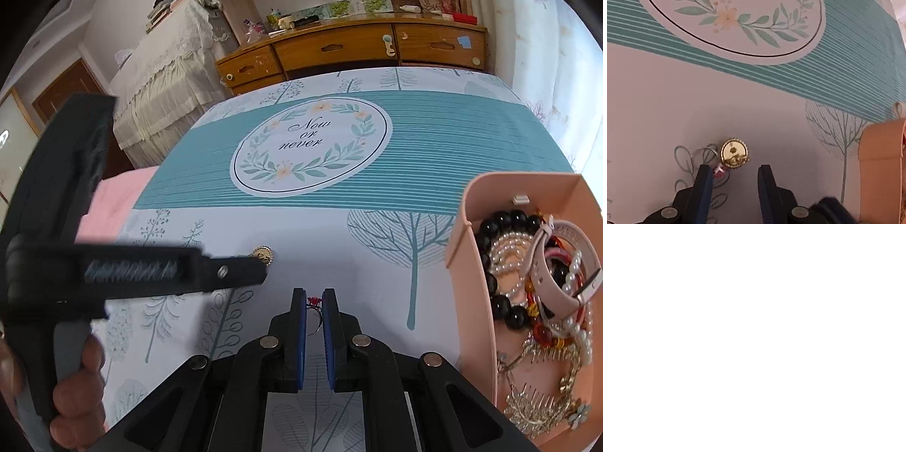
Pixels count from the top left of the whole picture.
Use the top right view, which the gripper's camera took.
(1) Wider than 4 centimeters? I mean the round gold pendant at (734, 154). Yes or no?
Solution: no
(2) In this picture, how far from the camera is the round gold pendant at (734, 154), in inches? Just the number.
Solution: 5.3
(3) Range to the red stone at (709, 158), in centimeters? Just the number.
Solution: 13.3
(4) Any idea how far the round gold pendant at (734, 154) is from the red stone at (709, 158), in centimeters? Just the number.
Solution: 1.6
